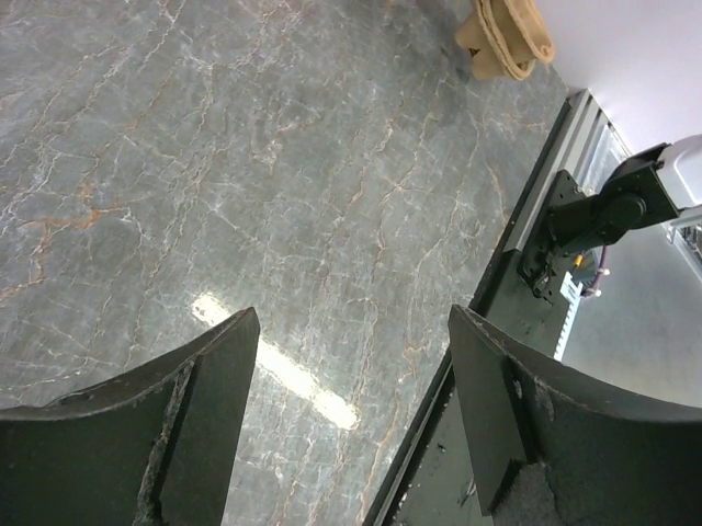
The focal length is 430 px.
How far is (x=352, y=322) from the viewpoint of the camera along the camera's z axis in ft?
1.213

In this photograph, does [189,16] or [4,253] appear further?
[189,16]

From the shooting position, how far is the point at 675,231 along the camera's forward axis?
30.50 inches

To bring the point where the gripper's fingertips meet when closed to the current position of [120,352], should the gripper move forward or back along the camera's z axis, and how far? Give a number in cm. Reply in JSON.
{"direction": "forward", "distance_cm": 12.2}

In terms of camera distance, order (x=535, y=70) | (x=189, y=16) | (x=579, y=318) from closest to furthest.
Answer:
1. (x=189, y=16)
2. (x=579, y=318)
3. (x=535, y=70)

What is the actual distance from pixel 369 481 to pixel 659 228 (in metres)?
0.698

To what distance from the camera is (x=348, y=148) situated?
0.406 m

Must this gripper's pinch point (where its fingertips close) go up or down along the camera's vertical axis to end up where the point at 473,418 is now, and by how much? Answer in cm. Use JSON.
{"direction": "down", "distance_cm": 2.4}

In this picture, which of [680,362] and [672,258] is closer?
[680,362]

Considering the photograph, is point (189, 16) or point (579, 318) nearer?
point (189, 16)

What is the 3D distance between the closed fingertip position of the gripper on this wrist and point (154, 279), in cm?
19.7

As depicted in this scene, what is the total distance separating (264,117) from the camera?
1.195 ft

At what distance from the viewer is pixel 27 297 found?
25.2 centimetres

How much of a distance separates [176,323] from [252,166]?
138 mm

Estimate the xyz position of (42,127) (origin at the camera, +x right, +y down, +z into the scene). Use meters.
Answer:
(-0.202, -0.088, 0.273)

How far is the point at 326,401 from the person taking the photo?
0.341 m

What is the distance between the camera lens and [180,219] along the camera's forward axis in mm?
309

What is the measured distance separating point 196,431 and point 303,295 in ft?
0.848

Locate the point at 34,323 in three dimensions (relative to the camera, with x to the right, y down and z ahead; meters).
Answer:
(-0.190, 0.035, 0.251)

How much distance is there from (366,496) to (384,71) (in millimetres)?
408

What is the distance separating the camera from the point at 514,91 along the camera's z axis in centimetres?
58.8

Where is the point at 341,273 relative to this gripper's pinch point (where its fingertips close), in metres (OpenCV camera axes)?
(-0.012, -0.011, 0.224)

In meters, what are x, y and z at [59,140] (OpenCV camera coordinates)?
(-0.194, -0.081, 0.277)

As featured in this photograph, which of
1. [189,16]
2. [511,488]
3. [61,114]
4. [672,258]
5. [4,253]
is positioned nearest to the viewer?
[511,488]

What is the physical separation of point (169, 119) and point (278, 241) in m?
0.121

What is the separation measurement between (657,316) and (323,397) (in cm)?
60.4

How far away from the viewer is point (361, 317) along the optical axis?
0.376 meters
